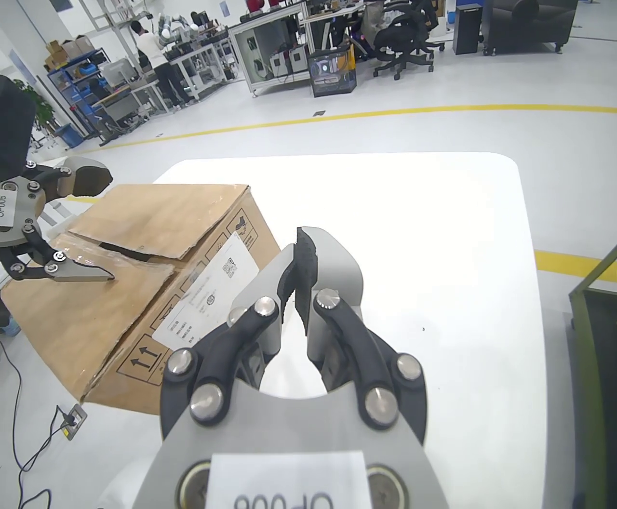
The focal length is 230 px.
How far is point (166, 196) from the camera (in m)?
0.31
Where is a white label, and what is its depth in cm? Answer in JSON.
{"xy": [204, 306], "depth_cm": 24.4}
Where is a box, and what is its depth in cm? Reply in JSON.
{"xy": [93, 333], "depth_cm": 18.7}
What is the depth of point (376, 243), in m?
0.37
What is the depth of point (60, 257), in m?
0.21
